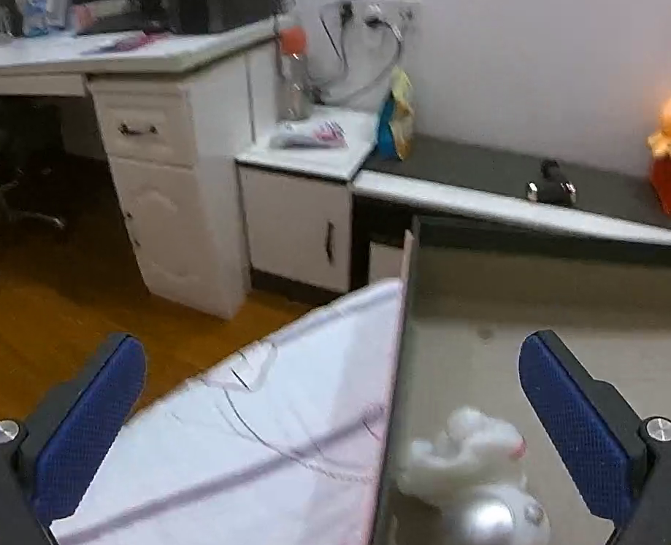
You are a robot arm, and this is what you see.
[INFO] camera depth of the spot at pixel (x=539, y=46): 98.9 centimeters
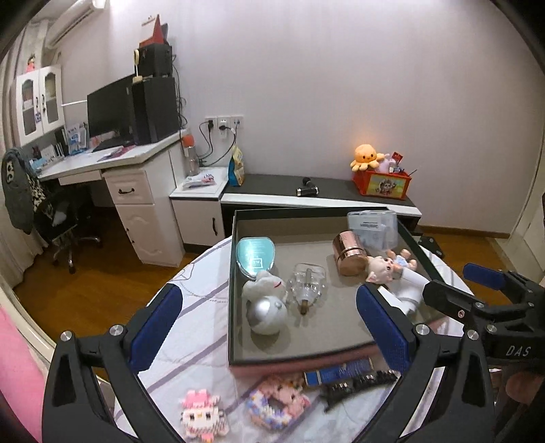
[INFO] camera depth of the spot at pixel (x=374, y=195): 116.3 centimeters
